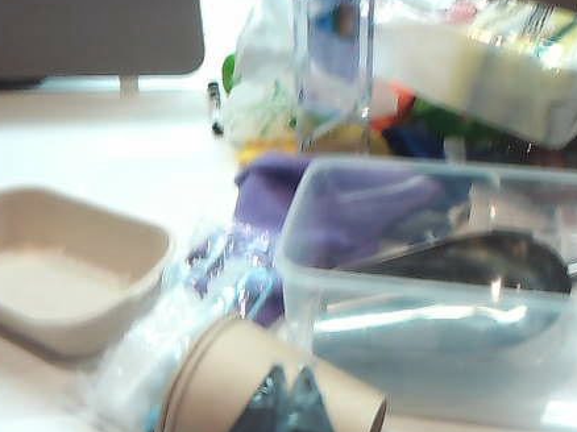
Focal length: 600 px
(1) Measure the sideways offset of the shallow beige tray @ (44, 262) from the jaws.
[A] right 0.234 m
[B] left 0.234 m
Solution: B
(2) depth of the shallow beige tray @ (44, 262)
[A] 0.471 m
[B] 0.886 m
Solution: A
